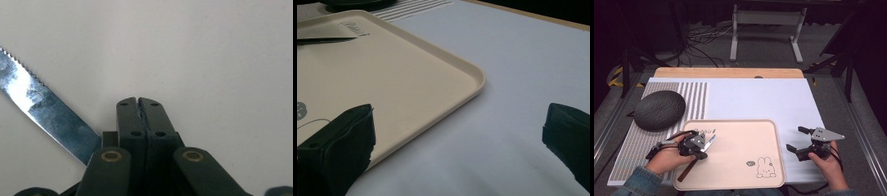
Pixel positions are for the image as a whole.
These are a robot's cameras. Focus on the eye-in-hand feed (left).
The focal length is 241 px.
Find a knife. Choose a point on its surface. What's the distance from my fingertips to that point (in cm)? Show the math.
Where the fingertips would meet: pixel (131, 117), depth ≈ 10.8 cm
Knife: pixel (21, 87), depth ≈ 10.9 cm
Ahead = object depth − fingertip depth = 10.9 − 10.8 = 0.1 cm
Right of the fingertips ≈ -5.0 cm
Down from the fingertips ≈ -1.4 cm
Distance = √(ahead² + right² + down²) = √(0.1² + (-5.0)² + (-1.4)²) = 5.2 cm
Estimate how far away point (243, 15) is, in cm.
12.0
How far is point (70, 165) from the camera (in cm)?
10.6
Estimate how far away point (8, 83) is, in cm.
10.8
